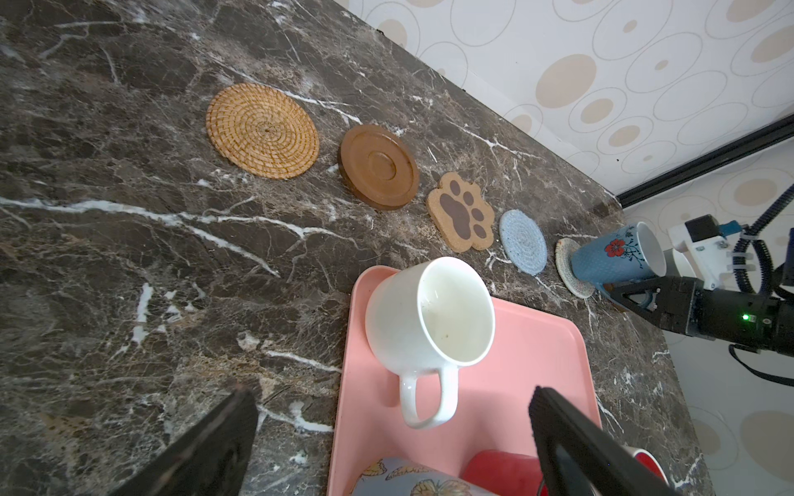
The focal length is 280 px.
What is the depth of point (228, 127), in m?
0.27
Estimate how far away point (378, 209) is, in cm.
33.1
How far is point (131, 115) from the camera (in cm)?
23.4
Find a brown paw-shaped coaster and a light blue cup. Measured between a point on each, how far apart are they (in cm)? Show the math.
Brown paw-shaped coaster: pixel (461, 214), depth: about 39.5 cm
Light blue cup: pixel (624, 257), depth: about 40.9 cm
Gap across the image: about 25.0 cm
Depth gap = 40.9 - 39.5 = 1.4 cm
Distance = sqrt(gap across the image^2 + depth gap^2) = sqrt(25.0^2 + 1.4^2) = 25.0 cm
